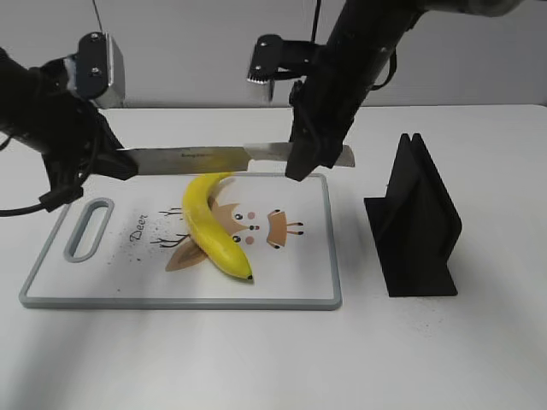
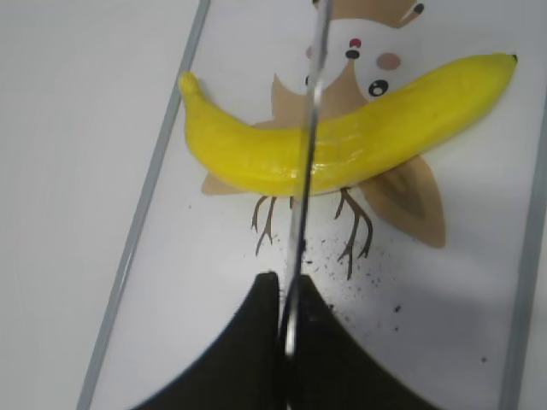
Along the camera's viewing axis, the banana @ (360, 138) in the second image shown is 20.8 centimeters out.
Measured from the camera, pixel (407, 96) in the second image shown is 20.6 centimeters away.
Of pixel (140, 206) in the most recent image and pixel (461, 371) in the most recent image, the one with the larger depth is pixel (140, 206) in the most recent image.
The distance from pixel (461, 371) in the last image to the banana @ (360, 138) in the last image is 12.6 centimeters.
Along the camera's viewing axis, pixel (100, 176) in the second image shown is 28.1 centimeters out.
